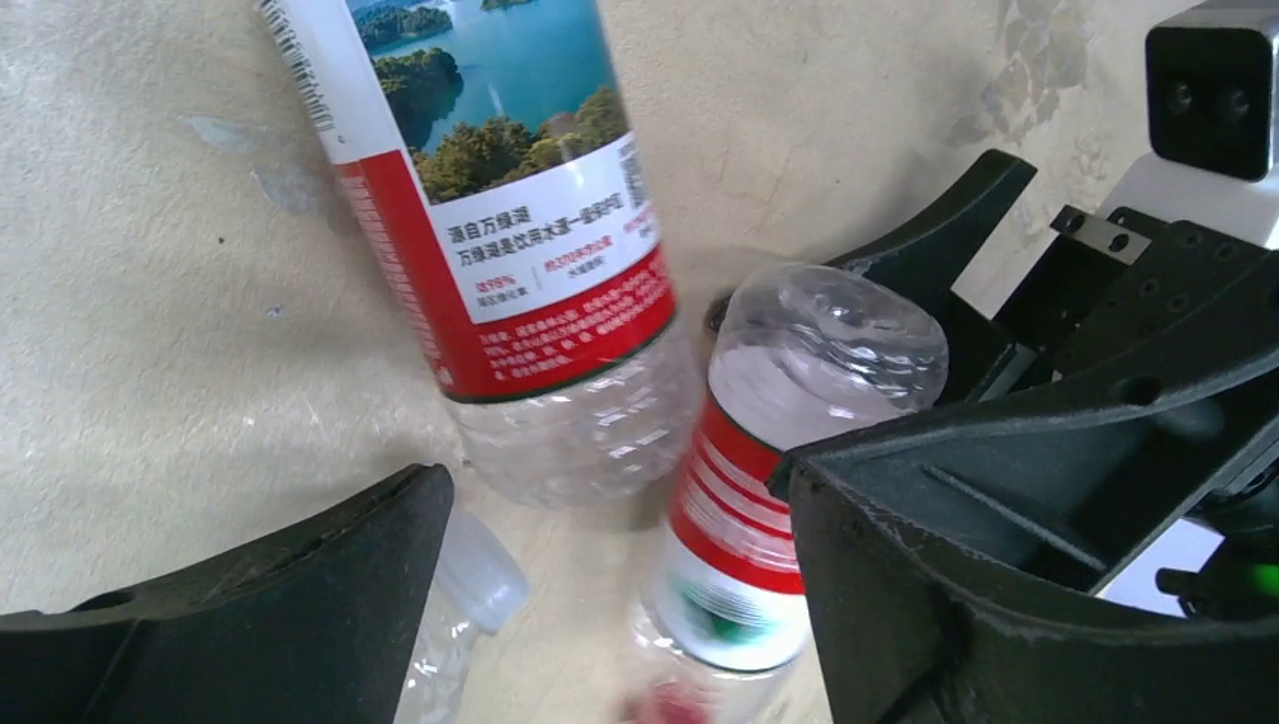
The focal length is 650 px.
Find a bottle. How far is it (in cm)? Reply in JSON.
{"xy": [463, 101], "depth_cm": 11.3}
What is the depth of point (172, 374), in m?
0.155
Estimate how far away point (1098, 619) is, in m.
0.063
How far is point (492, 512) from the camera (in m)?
0.219
